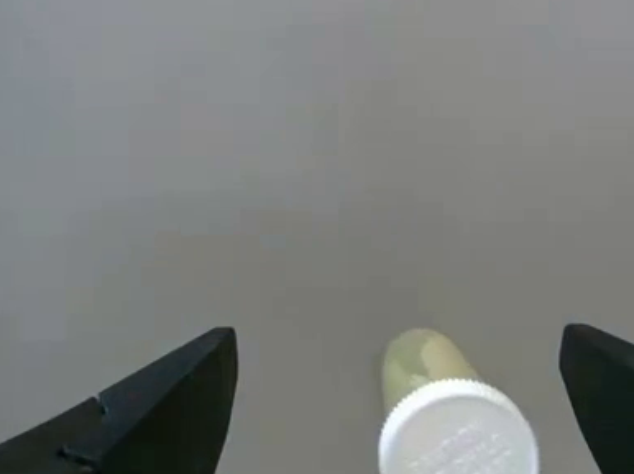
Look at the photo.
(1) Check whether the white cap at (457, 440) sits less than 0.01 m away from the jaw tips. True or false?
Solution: false
